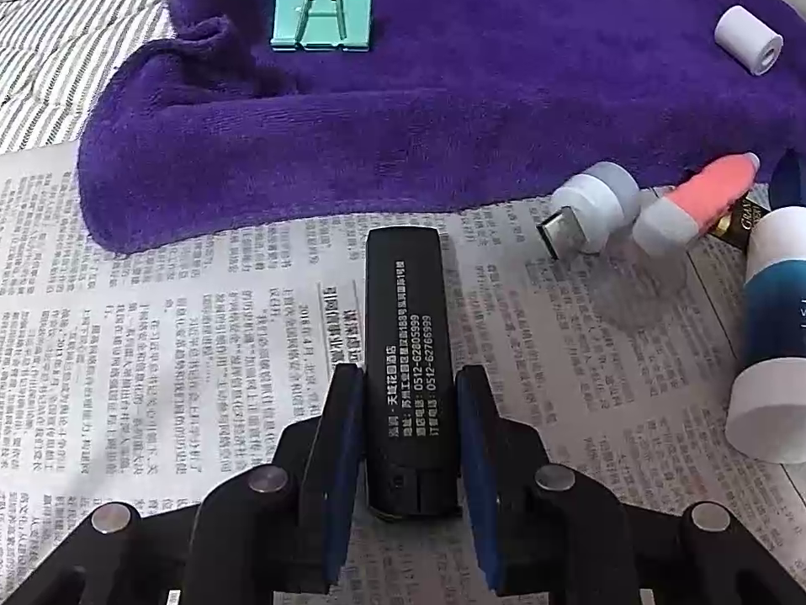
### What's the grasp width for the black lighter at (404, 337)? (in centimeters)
About 2.0 cm across.

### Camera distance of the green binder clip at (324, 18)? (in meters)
The camera is 0.199 m from the green binder clip at (324, 18).

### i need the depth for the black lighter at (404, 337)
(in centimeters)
Approximately 12.2 cm.

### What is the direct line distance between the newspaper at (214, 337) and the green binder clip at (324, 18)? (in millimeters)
138 mm

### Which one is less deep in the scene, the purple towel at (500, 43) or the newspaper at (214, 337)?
The newspaper is closest.

